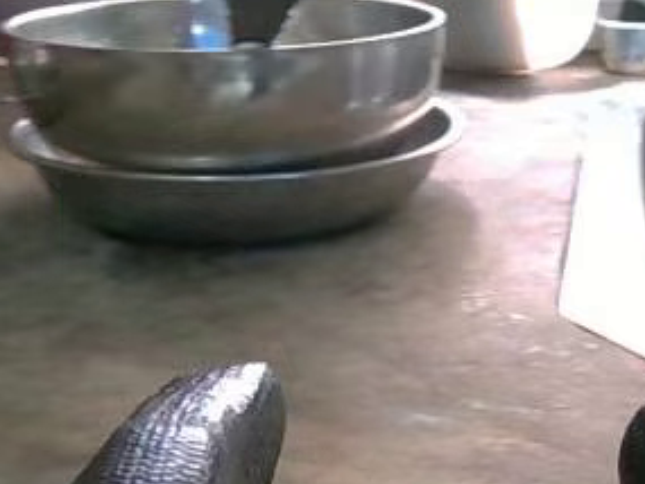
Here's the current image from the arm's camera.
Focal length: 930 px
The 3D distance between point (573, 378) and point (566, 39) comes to 404 mm.
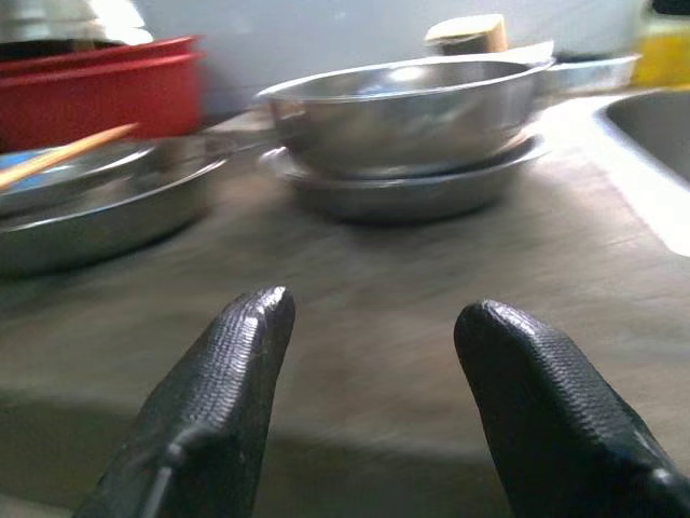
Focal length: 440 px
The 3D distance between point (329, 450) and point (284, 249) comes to 118 mm.
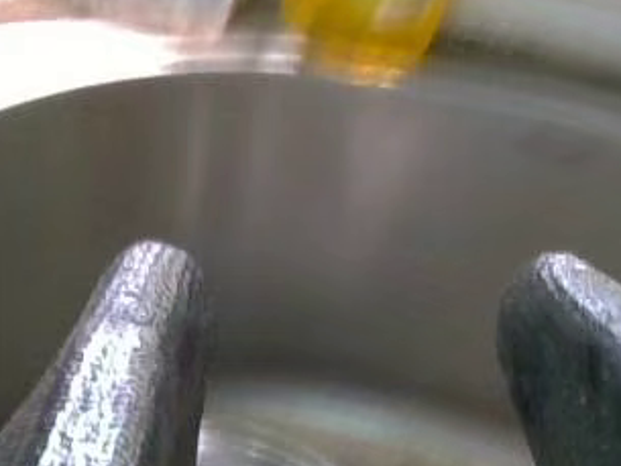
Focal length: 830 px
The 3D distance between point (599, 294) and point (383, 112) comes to 266 mm.
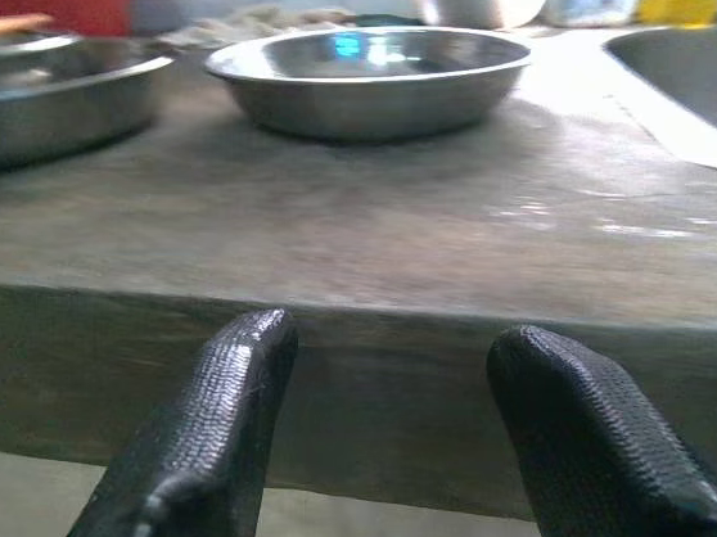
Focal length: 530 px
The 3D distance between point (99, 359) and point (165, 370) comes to 20 mm.
